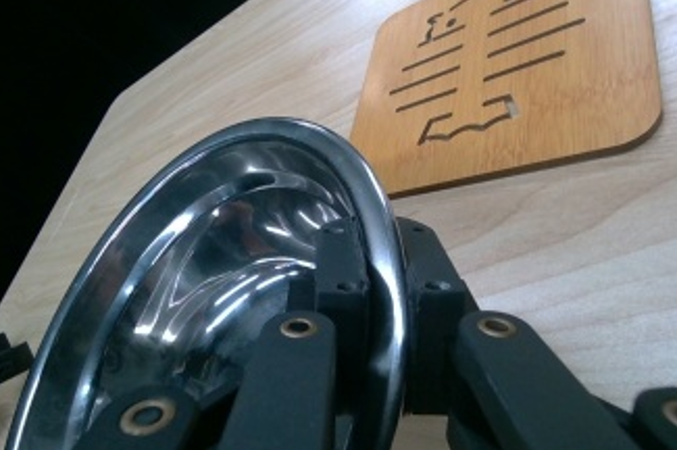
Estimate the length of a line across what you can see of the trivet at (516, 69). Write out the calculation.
Physical span ≈ 14.3 cm
Edge pixels: (358, 102), (652, 41)
Span in the image = √((652 - 358)² + (102 - 41)²) = 300 px
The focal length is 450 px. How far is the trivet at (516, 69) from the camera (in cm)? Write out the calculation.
Depth = focal length × physical span / span in the image = 450 × 14.3 / 300 = 21.4 cm
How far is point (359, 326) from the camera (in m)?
0.077
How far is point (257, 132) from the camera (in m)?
0.149
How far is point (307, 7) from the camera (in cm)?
39.7
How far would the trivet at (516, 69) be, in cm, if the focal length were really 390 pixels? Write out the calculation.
Depth = focal length × physical span / span in the image = 390 × 14.3 / 300 = 18.6 cm
